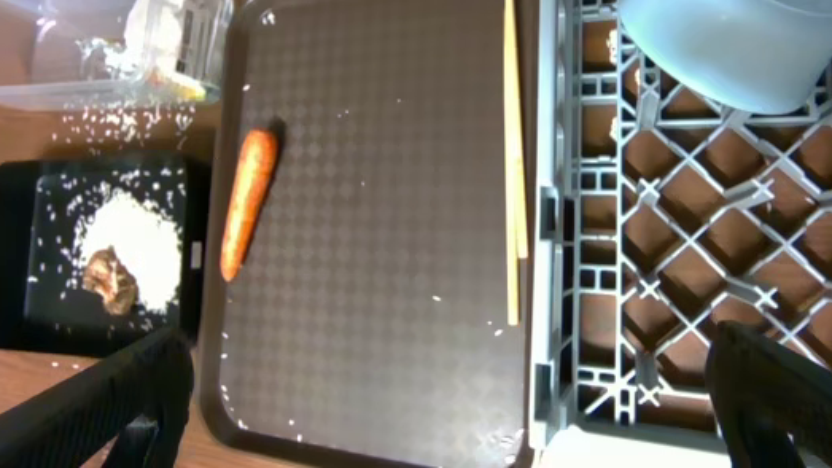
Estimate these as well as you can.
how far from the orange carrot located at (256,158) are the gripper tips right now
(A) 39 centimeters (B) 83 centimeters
A
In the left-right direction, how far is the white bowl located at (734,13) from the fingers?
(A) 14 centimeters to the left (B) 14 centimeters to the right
B
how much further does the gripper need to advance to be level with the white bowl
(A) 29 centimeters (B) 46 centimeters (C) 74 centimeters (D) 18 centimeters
D
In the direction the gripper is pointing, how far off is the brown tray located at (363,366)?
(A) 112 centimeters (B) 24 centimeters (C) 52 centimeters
B
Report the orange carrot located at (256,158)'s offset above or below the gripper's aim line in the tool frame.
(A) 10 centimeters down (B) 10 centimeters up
A
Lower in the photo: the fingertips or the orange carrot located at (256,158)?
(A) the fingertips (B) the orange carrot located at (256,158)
A
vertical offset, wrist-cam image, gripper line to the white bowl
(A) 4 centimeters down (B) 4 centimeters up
B
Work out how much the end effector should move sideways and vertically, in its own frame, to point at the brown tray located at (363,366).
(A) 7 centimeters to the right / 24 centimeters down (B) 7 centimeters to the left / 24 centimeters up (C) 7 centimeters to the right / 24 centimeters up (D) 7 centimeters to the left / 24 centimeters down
D
